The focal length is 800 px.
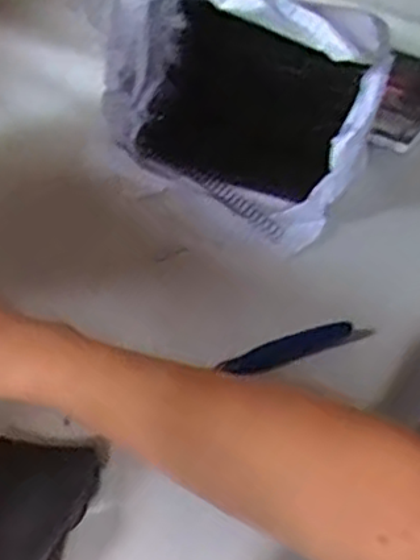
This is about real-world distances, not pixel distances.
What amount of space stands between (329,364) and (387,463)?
324 mm

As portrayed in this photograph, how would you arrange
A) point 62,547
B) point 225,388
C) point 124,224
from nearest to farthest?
1. point 225,388
2. point 62,547
3. point 124,224

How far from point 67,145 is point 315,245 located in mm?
213

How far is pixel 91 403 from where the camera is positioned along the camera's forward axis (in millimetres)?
329

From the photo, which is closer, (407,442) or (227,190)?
(407,442)

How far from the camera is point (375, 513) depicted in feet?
1.103

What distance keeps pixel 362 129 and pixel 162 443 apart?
1.026 feet

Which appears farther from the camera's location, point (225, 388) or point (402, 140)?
point (402, 140)

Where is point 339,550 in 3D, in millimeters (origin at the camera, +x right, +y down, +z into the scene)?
(57, 119, 346)

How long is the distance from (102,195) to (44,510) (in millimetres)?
292

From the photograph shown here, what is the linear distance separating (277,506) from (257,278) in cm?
27.6

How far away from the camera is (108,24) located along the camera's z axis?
59.8 centimetres

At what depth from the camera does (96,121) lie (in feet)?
2.085

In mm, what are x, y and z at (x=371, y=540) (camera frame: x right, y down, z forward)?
(69, 112, 337)

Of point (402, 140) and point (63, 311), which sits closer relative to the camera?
point (63, 311)

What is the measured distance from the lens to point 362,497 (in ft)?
1.104

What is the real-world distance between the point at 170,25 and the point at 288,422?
40.4 cm

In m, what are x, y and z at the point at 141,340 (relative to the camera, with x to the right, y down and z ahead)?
(-0.050, 0.044, 0.583)

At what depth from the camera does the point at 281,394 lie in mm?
348

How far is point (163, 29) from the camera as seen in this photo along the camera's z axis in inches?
25.03

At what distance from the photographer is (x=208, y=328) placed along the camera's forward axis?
595 millimetres

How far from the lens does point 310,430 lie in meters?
0.340

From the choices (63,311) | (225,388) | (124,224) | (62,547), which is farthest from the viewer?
(124,224)
